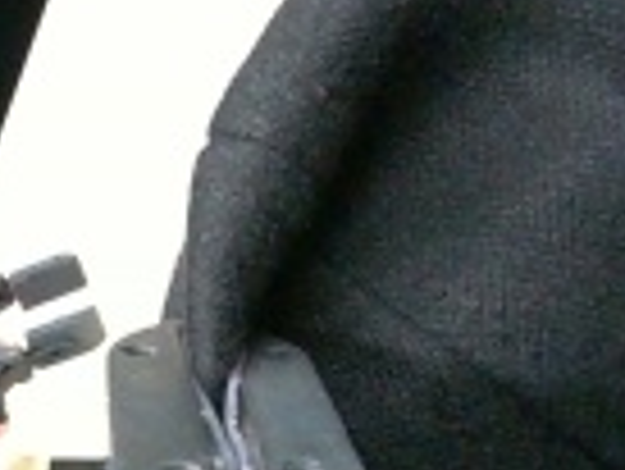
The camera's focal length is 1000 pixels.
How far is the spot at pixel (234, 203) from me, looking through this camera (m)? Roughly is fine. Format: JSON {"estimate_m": 0.12}
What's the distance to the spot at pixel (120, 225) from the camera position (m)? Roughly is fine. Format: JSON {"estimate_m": 0.60}
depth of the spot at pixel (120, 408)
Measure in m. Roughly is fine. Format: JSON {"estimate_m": 0.10}
